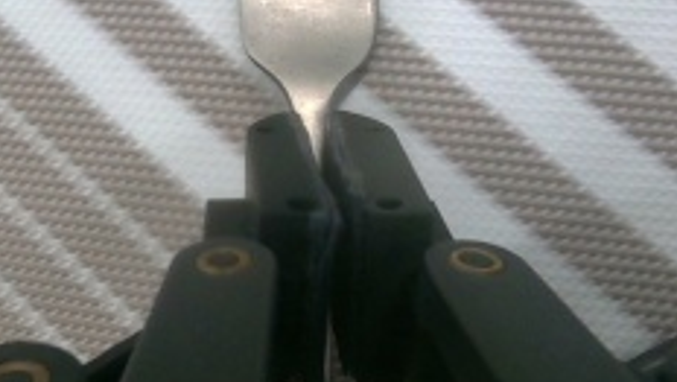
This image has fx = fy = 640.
[INFO] distance point 593,304 to point 634,202 (cm): 1.8
[INFO] point 526,357 distance to camera (cm): 6.5
[INFO] camera depth of point 593,304 (cm): 11.1
[INFO] camera range to point 675,208 (cm): 11.1
[INFO] point 252,301 range from camera (cm): 7.2
[INFO] point 246,246 range from camera (cm): 8.2
[INFO] less depth (point 634,202 vs point 366,188): point 366,188
[INFO] point 366,188 to point 675,208 dist (cm): 5.7
